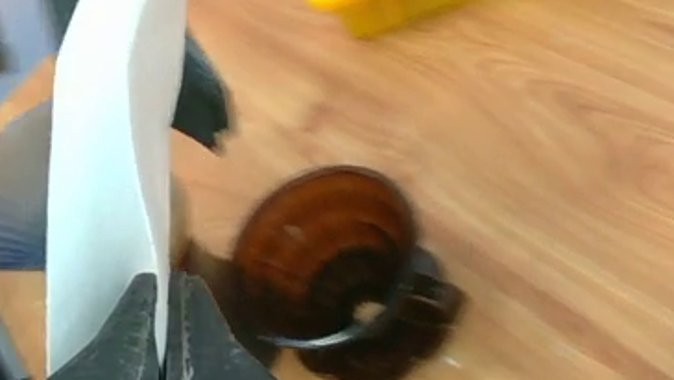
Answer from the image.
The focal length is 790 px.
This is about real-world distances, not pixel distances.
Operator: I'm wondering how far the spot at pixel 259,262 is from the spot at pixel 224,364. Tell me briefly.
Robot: About 35.4 cm apart.
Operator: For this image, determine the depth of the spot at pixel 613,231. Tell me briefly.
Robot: 45.6 cm, roughly.
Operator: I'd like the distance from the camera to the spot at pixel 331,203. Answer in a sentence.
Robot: The spot at pixel 331,203 sits about 45.0 cm away.
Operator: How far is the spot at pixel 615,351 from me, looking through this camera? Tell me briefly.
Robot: Roughly 42.2 cm from the viewpoint.
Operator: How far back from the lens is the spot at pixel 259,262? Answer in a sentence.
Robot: I'd say 44.9 cm.
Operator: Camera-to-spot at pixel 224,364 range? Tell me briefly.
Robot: Roughly 9.6 cm from the viewpoint.
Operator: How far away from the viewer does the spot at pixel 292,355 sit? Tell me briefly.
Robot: Somewhere near 48.2 cm.
